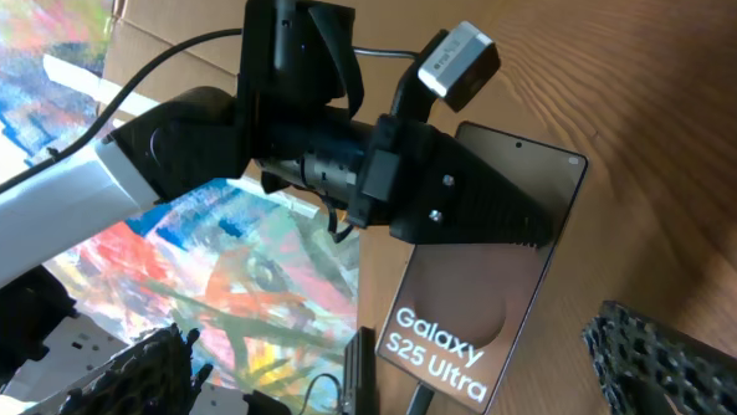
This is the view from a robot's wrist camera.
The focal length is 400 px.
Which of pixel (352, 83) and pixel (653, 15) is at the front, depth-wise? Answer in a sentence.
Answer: Checking pixel (352, 83) against pixel (653, 15), the one with less depth is pixel (352, 83).
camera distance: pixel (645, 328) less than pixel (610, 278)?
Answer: Yes
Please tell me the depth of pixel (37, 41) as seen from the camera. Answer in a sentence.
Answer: The distance from the camera to pixel (37, 41) comes out to 75.9 centimeters.
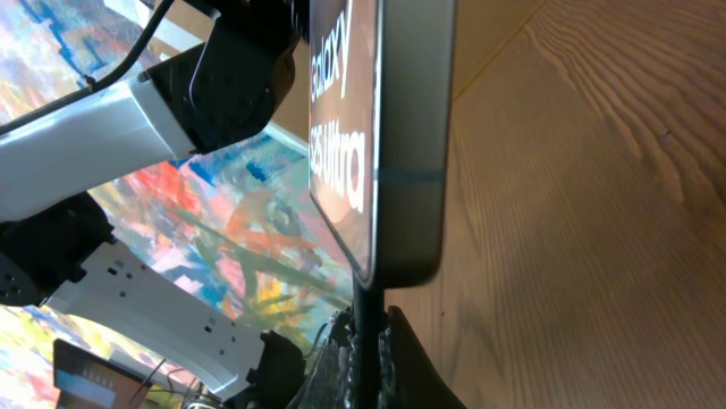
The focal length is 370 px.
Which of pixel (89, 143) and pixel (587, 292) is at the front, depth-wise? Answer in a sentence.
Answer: Checking pixel (89, 143) against pixel (587, 292), the one with less depth is pixel (89, 143).
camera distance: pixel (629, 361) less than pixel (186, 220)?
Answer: Yes
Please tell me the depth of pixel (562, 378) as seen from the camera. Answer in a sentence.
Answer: The distance from the camera to pixel (562, 378) comes out to 27.0 centimeters.
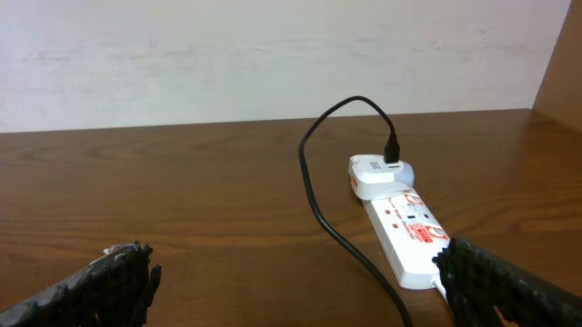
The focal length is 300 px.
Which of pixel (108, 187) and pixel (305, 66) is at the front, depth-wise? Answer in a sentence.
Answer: Checking pixel (108, 187) against pixel (305, 66), the one with less depth is pixel (108, 187).
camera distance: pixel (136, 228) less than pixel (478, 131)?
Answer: Yes
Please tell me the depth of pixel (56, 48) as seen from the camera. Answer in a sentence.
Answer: The distance from the camera to pixel (56, 48) comes out to 51.6 centimeters.
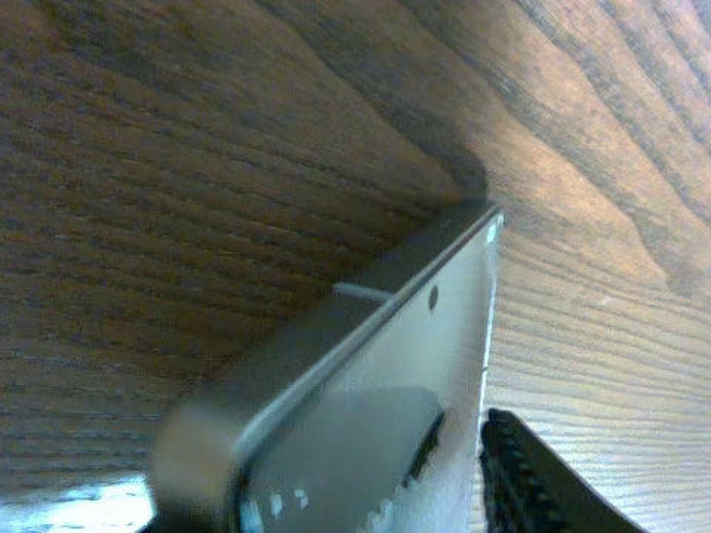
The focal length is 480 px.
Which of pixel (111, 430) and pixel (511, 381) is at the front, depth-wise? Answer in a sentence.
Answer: Checking pixel (111, 430) against pixel (511, 381), the one with less depth is pixel (111, 430).
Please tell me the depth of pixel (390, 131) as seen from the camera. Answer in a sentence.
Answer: The distance from the camera to pixel (390, 131) comes out to 8.4 centimeters.
